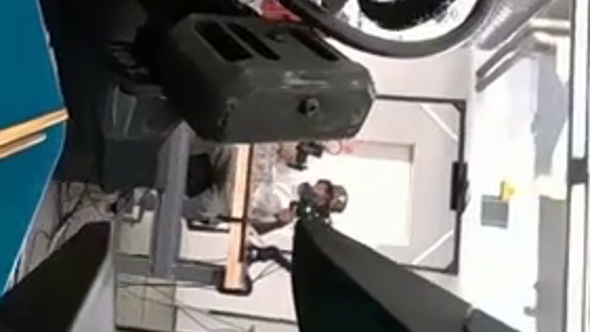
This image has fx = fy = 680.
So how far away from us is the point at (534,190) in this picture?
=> The camera is 3.870 meters from the point at (534,190).
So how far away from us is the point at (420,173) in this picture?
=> The camera is 3.921 meters from the point at (420,173).
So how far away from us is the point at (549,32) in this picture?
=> The camera is 3.866 meters from the point at (549,32).
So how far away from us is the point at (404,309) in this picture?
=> The camera is 0.078 meters from the point at (404,309).
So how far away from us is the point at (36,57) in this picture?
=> The camera is 0.329 meters from the point at (36,57).
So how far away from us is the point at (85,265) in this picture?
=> The camera is 0.081 meters from the point at (85,265).
